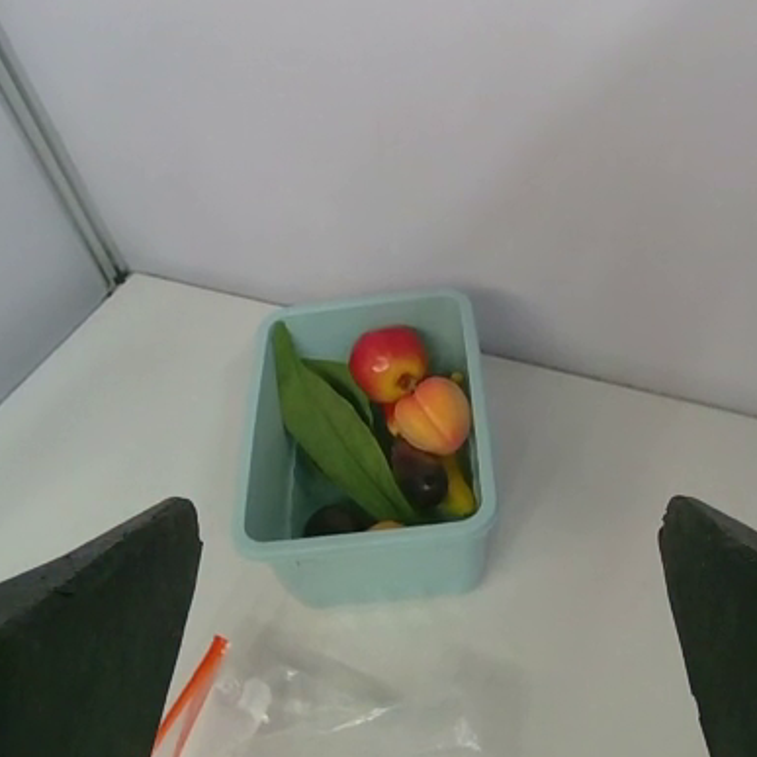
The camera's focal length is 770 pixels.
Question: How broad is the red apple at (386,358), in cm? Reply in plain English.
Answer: From the image, the width of the red apple at (386,358) is estimated at 7.3 cm.

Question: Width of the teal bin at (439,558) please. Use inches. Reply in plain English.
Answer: Edge to edge, the teal bin at (439,558) spans 8.3 in.

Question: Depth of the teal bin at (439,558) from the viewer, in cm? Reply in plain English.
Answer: The distance from the camera to the teal bin at (439,558) is 63.2 cm.

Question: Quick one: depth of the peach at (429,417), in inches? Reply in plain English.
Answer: The depth of the peach at (429,417) is 28.5 in.

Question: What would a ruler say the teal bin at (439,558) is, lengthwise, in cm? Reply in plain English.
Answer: The estimate for the length of the teal bin at (439,558) is 29.7 cm.

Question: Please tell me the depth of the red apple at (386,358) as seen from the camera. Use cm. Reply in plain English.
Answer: The distance from the camera to the red apple at (386,358) is 74.1 cm.

